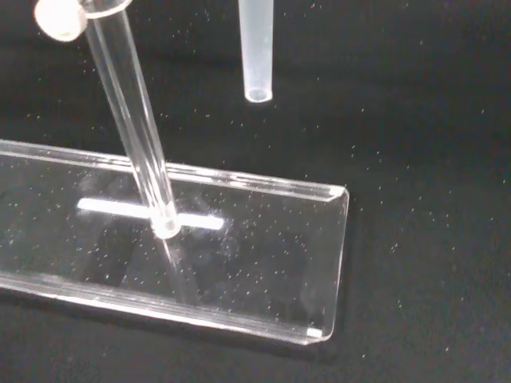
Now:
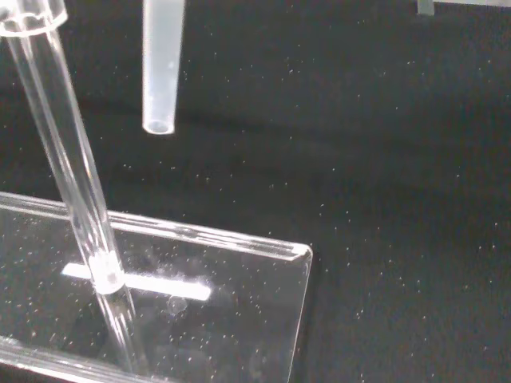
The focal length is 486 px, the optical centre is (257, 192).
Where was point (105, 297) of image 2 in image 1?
[165, 241]
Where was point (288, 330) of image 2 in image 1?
[332, 265]
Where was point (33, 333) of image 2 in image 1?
[107, 276]
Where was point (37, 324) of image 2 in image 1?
[109, 267]
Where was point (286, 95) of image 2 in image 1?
[310, 33]
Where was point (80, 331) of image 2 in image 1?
[147, 272]
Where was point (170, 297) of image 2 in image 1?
[223, 239]
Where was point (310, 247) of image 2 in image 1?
[345, 189]
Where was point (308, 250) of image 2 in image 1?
[344, 191]
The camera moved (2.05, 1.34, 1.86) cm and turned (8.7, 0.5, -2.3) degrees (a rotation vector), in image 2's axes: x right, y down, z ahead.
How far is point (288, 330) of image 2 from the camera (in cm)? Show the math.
In image 1: (332, 265)
Lens distortion: small
With the camera's turn undone = (332, 265) rotated by (-8.7, -0.5, 2.3) degrees = (326, 346)
Shift in x = 326 - 288 = 38 px
Pixels from centre = 326 - 257 = 69 px
Depth = (focal length · move right - pixels from centre · move ahead) / shift = (486 · 2.05 - 69 · 1.86) / 38 = (996.3 - 128.34) / 38 = 867.96 / 38 = 22.8 cm
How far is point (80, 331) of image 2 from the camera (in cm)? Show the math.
In image 1: (147, 272)
Lens distortion: small
With the camera's turn undone = (147, 272) rotated by (-8.7, -0.5, 2.3) degrees = (134, 346)
Shift in x = 134 - 80 = 54 px
Pixels from centre = 134 - 257 = -123 px
Depth = (focal length · move right - pixels from centre · move ahead) / shift = (486 · 2.05 - (-123) · 1.86) / 54 = (996.3 - (-228.78)) / 54 = 1225.08 / 54 = 22.7 cm
